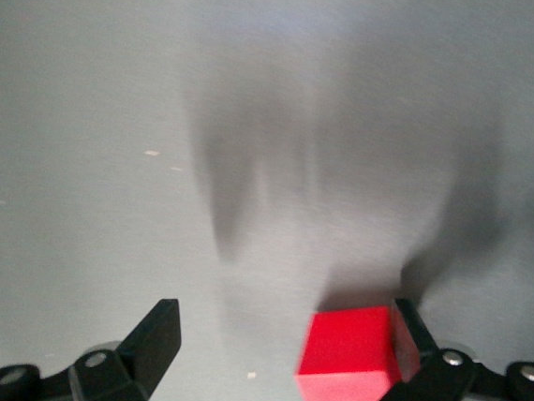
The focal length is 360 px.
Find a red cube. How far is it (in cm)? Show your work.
Location: (348, 367)
Edges: (299, 364), (393, 354)
Size in pixels = √((393 - 299)² + (364 - 354)²) = 95 px
Actual size ≈ 3.5 cm
Depth = focal length × actual size / size in pixels = 360 × 3.5 / 95 = 13.3 cm
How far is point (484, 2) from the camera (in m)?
0.109
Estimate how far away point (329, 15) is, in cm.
12.1
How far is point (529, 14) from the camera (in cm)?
10.7
